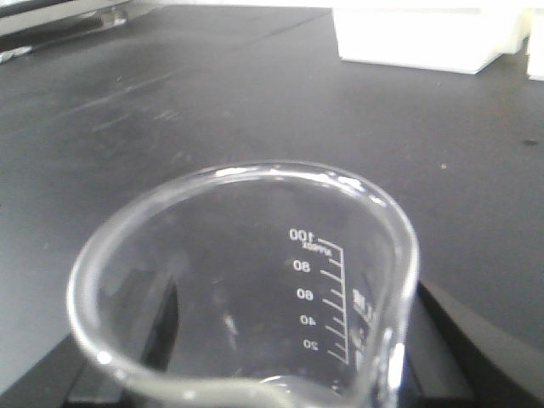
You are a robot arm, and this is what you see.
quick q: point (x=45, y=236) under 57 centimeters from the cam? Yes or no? Yes.
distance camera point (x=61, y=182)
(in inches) 12.2 inches.
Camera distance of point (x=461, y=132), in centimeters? 30.2 centimeters.
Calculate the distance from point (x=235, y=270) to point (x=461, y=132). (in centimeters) 23.7 centimeters.
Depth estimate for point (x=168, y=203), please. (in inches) 4.4 inches.
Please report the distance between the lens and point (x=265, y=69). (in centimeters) 49.8 centimeters.
